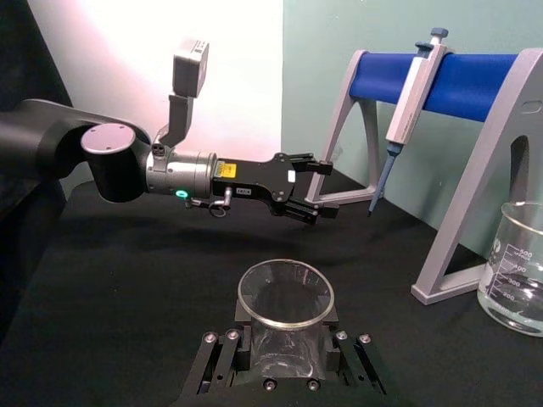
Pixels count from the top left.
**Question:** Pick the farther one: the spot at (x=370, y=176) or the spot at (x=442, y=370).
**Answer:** the spot at (x=370, y=176)

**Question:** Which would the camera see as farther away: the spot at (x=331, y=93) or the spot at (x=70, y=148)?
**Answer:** the spot at (x=331, y=93)

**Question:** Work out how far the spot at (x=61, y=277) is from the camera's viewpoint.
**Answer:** 42 centimetres

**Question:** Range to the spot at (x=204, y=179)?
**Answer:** 38 centimetres

